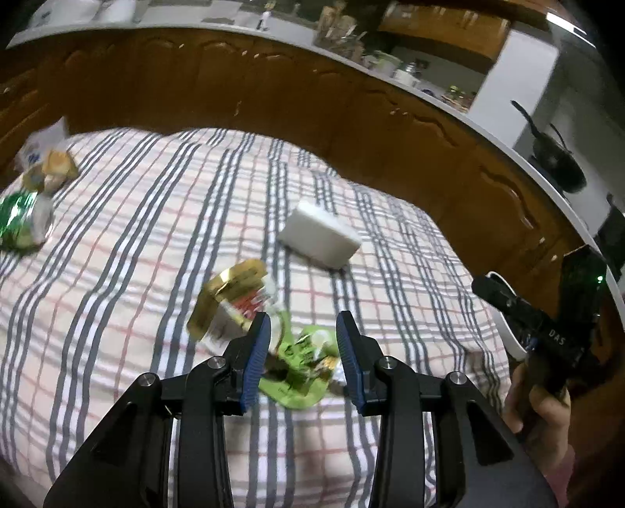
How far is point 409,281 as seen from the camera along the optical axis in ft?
1.017

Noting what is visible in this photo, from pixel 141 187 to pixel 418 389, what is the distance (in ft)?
1.096

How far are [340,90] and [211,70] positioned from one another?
2.519ft

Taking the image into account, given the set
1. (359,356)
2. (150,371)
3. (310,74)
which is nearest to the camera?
(359,356)

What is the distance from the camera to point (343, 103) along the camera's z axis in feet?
4.219

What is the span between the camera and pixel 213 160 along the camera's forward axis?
33.7 centimetres

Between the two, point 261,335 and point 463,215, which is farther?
point 463,215

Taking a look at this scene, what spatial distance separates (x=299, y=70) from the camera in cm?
106.3

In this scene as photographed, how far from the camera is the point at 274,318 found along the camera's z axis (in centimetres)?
17.5

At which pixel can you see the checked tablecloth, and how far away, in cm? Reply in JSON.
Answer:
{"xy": [156, 235], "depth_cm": 21.9}

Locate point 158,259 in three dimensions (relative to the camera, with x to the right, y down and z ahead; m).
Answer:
(-0.136, 0.002, 0.203)

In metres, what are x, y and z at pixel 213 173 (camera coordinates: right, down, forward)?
(-0.126, -0.121, 0.320)

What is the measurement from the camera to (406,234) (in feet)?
1.288

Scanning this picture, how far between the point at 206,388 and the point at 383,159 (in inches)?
49.82

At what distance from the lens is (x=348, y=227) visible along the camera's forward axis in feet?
0.847

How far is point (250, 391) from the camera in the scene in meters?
0.075

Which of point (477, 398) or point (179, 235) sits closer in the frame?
point (477, 398)

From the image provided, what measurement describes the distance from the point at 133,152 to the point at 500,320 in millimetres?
658

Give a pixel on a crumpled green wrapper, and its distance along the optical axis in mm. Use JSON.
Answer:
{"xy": [301, 367], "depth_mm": 163}

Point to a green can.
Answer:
(24,219)

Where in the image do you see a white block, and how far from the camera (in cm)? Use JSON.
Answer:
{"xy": [320, 233], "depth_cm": 24.8}
